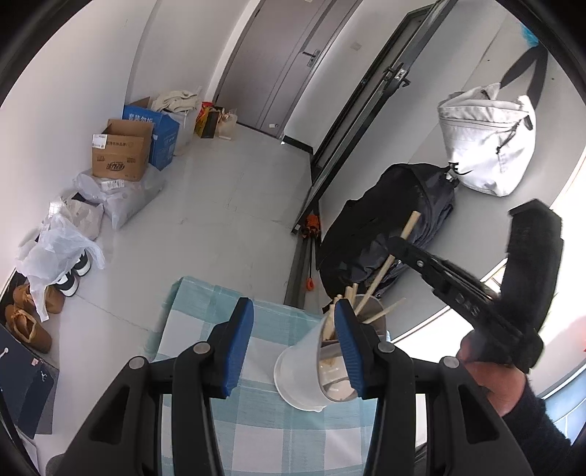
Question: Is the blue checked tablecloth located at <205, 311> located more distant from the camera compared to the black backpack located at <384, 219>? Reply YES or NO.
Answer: NO

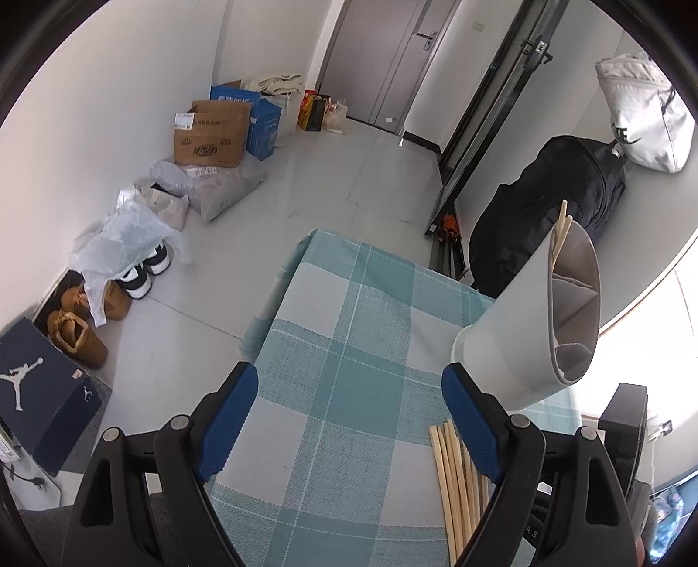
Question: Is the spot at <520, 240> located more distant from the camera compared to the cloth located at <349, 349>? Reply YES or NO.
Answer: YES

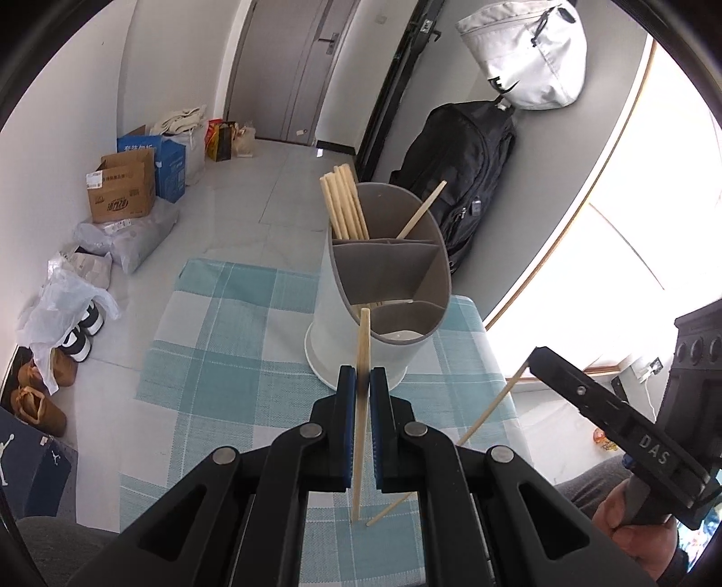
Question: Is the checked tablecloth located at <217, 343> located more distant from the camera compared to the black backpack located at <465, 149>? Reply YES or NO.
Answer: NO

